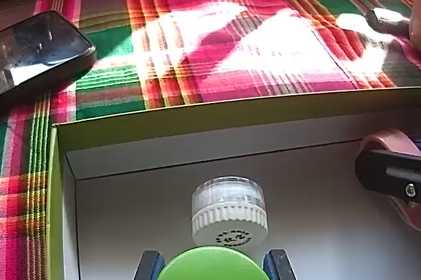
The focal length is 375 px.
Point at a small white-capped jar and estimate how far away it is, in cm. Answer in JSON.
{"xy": [229, 210], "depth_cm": 12.4}
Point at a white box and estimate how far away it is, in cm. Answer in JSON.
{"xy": [335, 143], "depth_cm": 18.0}
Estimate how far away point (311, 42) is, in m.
0.242
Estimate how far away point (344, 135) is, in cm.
17.7
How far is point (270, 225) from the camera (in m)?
0.152
